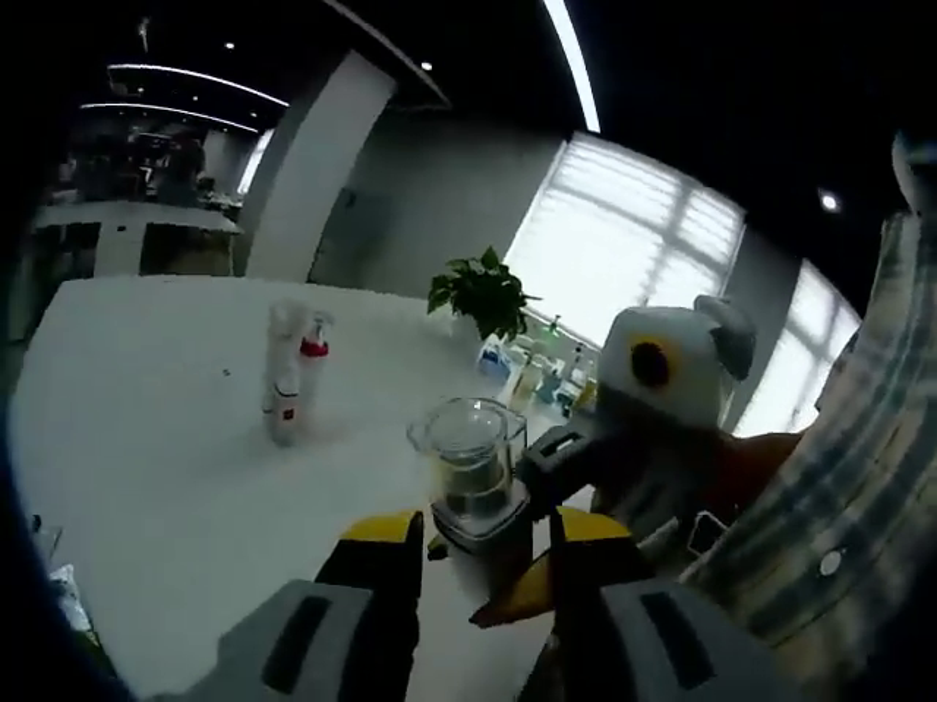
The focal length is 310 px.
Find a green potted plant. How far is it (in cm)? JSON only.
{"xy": [479, 288], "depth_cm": 103.7}
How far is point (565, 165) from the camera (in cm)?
221.0
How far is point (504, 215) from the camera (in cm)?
244.6
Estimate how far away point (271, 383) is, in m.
0.309
